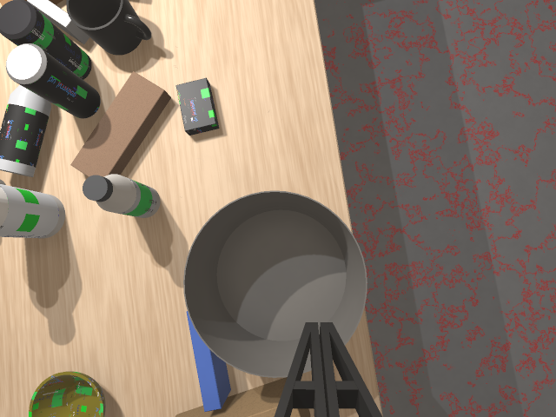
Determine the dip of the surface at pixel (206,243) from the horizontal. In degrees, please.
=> 87 deg
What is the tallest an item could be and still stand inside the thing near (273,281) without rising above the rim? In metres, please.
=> 0.124 metres
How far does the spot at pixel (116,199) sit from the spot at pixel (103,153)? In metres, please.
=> 0.132 metres
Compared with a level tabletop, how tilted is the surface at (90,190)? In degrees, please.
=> 0 deg
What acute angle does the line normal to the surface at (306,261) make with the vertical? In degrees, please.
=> 0 deg
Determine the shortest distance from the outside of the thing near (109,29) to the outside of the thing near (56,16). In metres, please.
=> 0.007 metres
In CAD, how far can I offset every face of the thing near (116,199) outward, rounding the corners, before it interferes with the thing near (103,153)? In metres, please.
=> 0.031 metres
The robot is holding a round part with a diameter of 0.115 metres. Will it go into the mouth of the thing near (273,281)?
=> yes
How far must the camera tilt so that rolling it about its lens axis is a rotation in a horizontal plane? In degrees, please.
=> 7 deg
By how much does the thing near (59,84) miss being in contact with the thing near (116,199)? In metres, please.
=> 0.137 metres
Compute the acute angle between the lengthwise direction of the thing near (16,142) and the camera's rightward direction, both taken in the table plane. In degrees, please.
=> 79 deg
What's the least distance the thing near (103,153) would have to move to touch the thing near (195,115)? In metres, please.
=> 0.016 metres
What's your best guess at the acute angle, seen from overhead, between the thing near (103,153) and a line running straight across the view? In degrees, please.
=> 58 deg
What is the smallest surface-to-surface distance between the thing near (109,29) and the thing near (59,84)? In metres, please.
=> 0.058 metres
